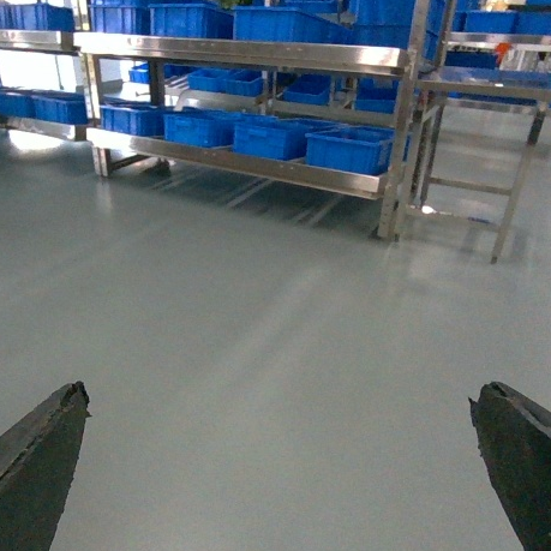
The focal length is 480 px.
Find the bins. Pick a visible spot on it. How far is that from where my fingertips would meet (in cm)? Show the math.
Where the fingertips would meet: pixel (277, 396), depth ≈ 10.1 cm
Bins: pixel (352, 148), depth ≈ 222.0 cm
Ahead = object depth - fingertip depth = 222.0 - 10.1 = 211.9 cm
Right of the fingertips ≈ 53.5 cm
Down from the fingertips ≈ -66.4 cm
Distance = √(ahead² + right² + down²) = √(211.9² + 53.5² + (-66.4)²) = 228.4 cm
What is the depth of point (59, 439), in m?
0.09
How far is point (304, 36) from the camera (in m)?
2.25
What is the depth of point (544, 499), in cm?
8.1
